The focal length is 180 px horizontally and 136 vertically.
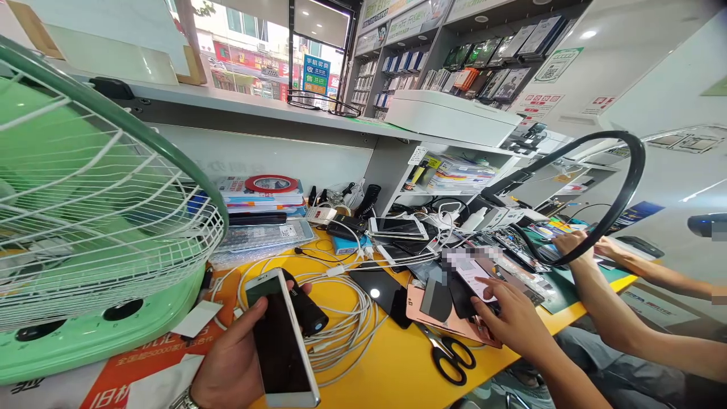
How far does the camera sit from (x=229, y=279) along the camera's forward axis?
333mm

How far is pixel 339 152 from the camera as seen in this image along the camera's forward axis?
0.509 m

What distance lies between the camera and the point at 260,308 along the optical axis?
0.647 feet

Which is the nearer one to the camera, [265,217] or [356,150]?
[265,217]

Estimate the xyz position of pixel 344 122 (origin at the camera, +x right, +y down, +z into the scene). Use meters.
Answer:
(-0.026, -0.173, 0.289)

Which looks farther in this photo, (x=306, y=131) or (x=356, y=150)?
(x=356, y=150)

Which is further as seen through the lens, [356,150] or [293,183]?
[356,150]

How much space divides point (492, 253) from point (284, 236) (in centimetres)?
54.9

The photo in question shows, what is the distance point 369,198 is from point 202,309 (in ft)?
1.374

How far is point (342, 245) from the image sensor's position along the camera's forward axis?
16.53 inches

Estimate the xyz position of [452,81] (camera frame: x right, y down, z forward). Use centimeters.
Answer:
(83.7, -149.4, 166.7)

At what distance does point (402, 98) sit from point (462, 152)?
30.3cm

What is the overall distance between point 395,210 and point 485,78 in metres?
1.695

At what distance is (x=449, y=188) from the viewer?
49.9 centimetres

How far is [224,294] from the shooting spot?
307mm

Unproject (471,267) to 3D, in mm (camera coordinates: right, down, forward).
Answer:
(252, 191, 414)

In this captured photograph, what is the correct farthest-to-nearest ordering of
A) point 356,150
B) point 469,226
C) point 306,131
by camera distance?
point 469,226 > point 356,150 > point 306,131

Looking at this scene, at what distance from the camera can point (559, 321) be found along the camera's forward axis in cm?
41.2

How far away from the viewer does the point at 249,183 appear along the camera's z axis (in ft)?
1.404

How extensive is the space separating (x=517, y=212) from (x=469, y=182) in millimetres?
297

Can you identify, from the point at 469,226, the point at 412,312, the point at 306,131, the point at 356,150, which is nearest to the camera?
the point at 412,312

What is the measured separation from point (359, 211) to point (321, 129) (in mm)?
301

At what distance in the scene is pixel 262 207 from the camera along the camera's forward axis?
44.9 cm
